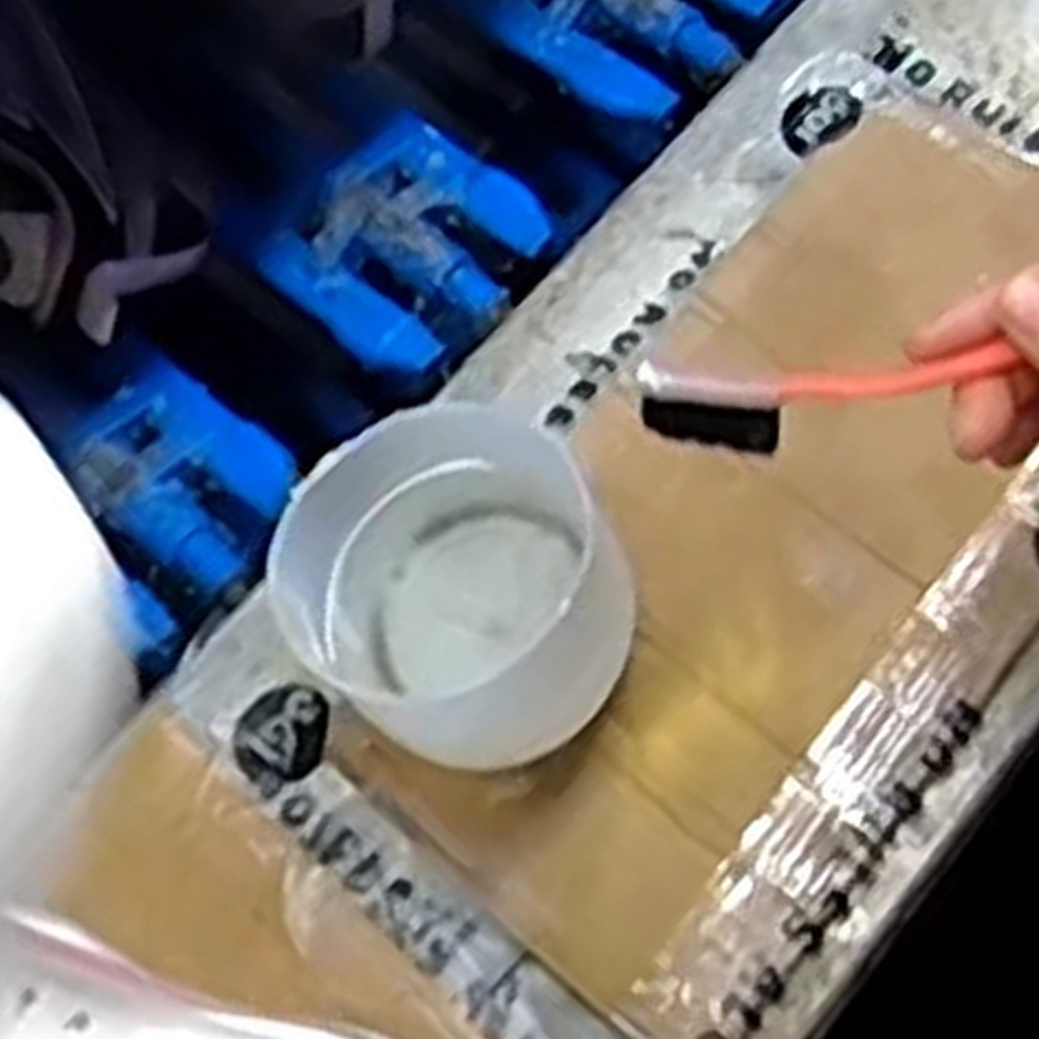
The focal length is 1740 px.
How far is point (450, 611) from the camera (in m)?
0.50
